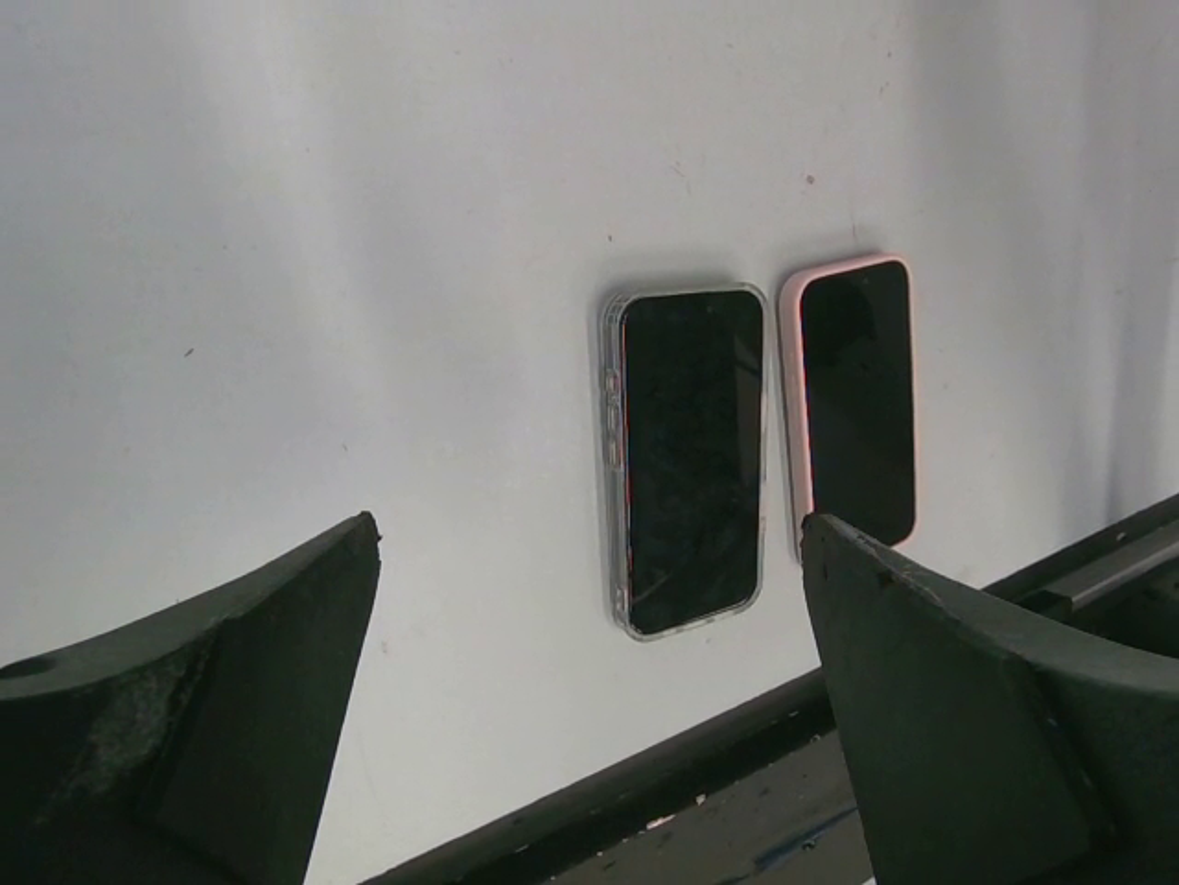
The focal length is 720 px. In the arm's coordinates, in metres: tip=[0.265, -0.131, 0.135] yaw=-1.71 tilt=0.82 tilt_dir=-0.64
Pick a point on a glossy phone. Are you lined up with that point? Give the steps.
Glossy phone: at (682, 351)
Going straight down, the gripper lands at: (433, 441)
Gap right in the picture ≈ 0.101 m
Gap up in the picture ≈ 0.029 m
Picture right, in the arm's axes = (cos(yaw), sin(yaw)) = (cos(-1.71), sin(-1.71)) = (-0.139, -0.990)
Picture up, in the arm's axes = (-sin(yaw), cos(yaw)) = (0.990, -0.139)
Move = gap right * picture right + gap up * picture up = 0.101 * (-0.139, -0.990) + 0.029 * (0.990, -0.139) = (0.015, -0.104) m
Target = tip + move = (0.265, -0.131) + (0.015, -0.104) = (0.280, -0.235) m
Distance to move = sqrt(0.015^2 + (-0.104)^2) = 0.105 m
Lined up (within 0.02 m)? 0.105 >= 0.02, so no
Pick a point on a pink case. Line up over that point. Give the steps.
Pink case: at (793, 294)
Going straight down, the gripper lands at: (433, 441)
Gap right in the picture ≈ 0.159 m
Gap up in the picture ≈ 0.052 m
Picture right, in the arm's axes = (cos(yaw), sin(yaw)) = (cos(-1.71), sin(-1.71)) = (-0.139, -0.990)
Picture up, in the arm's axes = (-sin(yaw), cos(yaw)) = (0.990, -0.139)
Move = gap right * picture right + gap up * picture up = 0.159 * (-0.139, -0.990) + 0.052 * (0.990, -0.139) = (0.029, -0.165) m
Target = tip + move = (0.265, -0.131) + (0.029, -0.165) = (0.294, -0.296) m
Distance to move = sqrt(0.029^2 + (-0.165)^2) = 0.168 m
Already lined up (within 0.02 m)? 0.168 >= 0.02, so no
